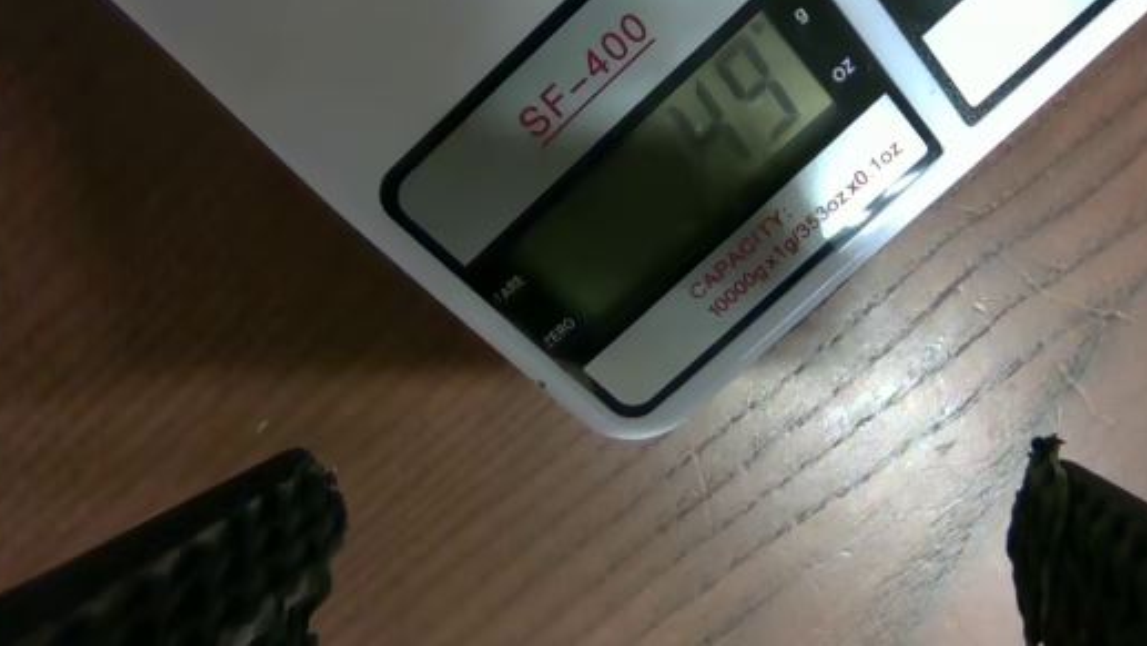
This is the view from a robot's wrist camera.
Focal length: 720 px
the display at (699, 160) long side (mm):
51
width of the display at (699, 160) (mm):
20
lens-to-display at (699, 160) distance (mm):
108
